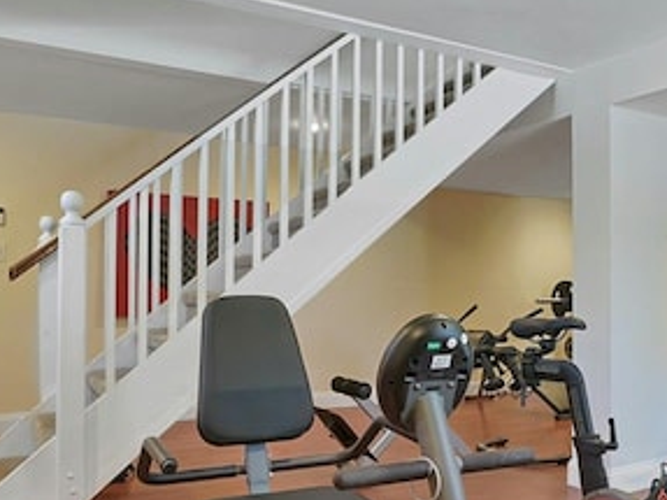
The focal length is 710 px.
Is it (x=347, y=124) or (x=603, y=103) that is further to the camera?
(x=347, y=124)

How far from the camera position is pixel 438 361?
116cm

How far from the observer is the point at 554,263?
7.75 m

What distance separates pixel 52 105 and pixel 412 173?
2697 millimetres

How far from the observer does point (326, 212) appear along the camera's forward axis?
3663 mm

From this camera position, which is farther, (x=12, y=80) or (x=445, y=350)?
(x=12, y=80)

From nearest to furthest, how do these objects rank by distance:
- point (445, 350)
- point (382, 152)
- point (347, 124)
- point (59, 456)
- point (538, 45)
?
point (445, 350) → point (59, 456) → point (538, 45) → point (382, 152) → point (347, 124)

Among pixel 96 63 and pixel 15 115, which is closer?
pixel 96 63

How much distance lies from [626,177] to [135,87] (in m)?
3.00

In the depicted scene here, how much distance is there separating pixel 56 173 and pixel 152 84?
1.28 metres

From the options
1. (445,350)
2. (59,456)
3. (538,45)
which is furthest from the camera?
(538,45)

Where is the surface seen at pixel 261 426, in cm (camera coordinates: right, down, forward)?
(-20, 50, 200)

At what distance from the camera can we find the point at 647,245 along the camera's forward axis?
3675 millimetres

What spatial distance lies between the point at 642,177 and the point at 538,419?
9.17ft

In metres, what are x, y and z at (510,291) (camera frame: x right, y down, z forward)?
(1.91, 0.46, 7.47)

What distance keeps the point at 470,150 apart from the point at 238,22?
1.49m

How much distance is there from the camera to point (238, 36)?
4.33 m

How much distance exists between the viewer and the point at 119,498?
12.2 feet

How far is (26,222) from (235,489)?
2675mm

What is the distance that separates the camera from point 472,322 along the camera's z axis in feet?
23.8

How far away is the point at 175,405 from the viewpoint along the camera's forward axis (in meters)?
3.11

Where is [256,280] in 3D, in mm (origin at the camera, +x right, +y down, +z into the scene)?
(-354, 157, 3480)
